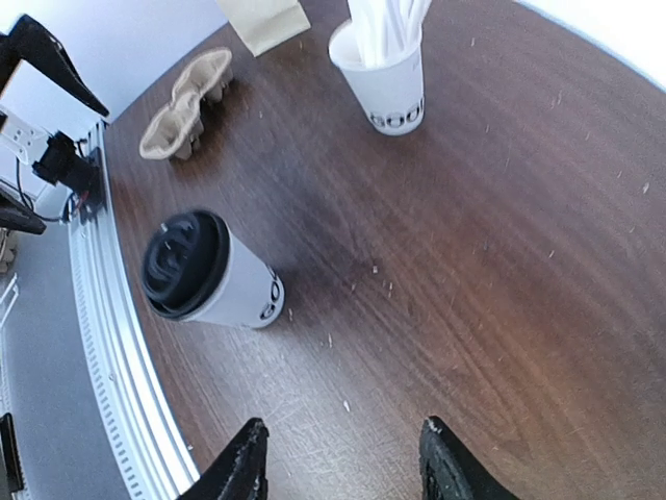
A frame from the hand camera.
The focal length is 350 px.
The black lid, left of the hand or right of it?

left

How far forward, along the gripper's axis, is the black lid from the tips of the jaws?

14.3 cm

